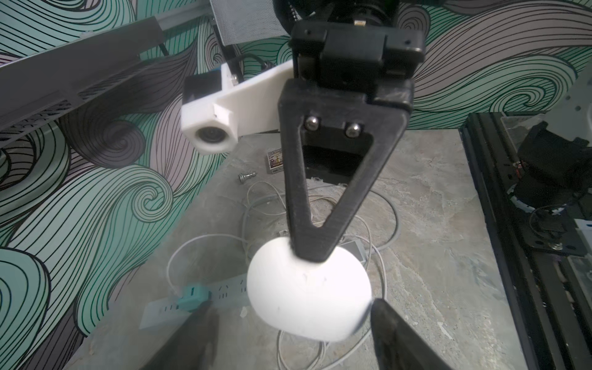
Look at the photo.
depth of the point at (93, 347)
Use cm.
40.5
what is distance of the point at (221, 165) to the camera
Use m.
0.724
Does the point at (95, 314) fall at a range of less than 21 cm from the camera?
No
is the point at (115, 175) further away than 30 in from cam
No
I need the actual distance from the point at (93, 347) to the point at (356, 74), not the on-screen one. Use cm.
62.2
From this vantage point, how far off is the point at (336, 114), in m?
0.101
